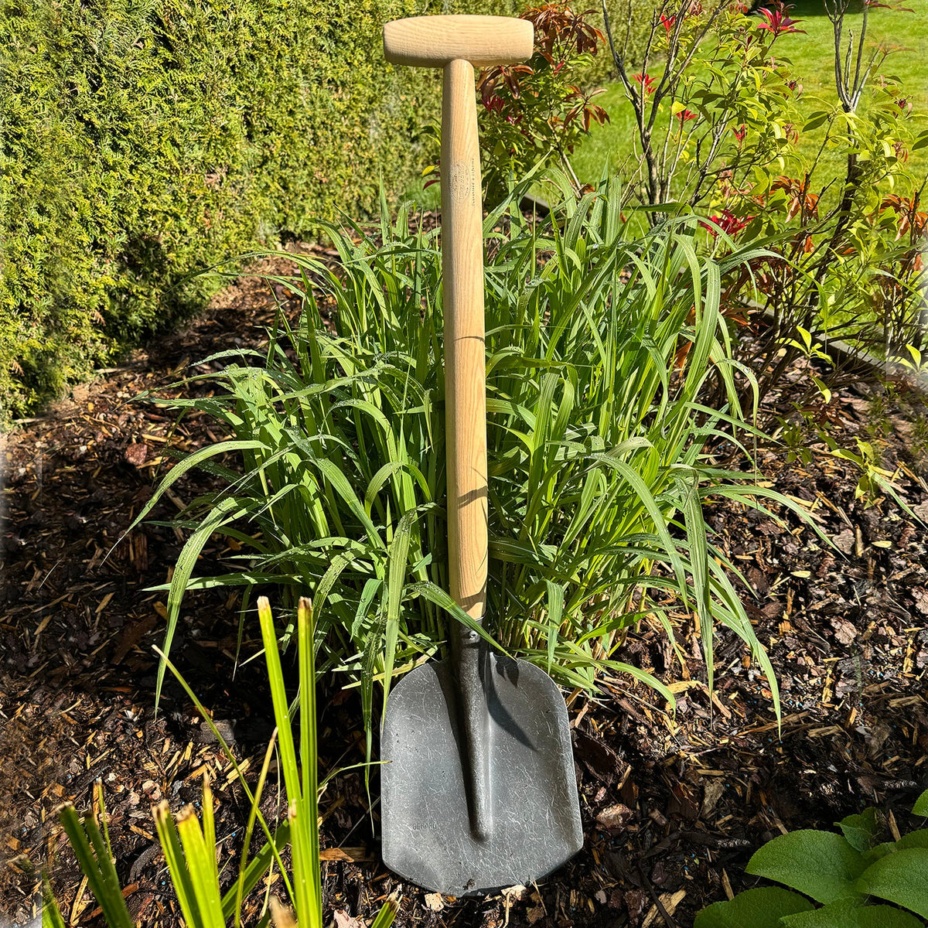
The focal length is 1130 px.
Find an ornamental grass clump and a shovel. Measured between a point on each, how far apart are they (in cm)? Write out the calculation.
Ornamental grass clump: at (547, 437), depth ≈ 130.2 cm
Shovel: at (478, 697), depth ≈ 133.8 cm
Gap in the image plane ≈ 31.8 cm
Depth gap = 133.8 - 130.2 = 3.6 cm
Total distance = √(gap in the image plane² + depth gap²) = √(31.8² + 3.6²) = 32.0 cm
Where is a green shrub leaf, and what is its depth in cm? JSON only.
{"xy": [811, 864], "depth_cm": 118.7}
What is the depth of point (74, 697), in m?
1.475
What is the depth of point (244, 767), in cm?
139.9
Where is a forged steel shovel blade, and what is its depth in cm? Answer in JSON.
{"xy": [510, 780], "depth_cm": 133.7}
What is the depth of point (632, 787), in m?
1.386
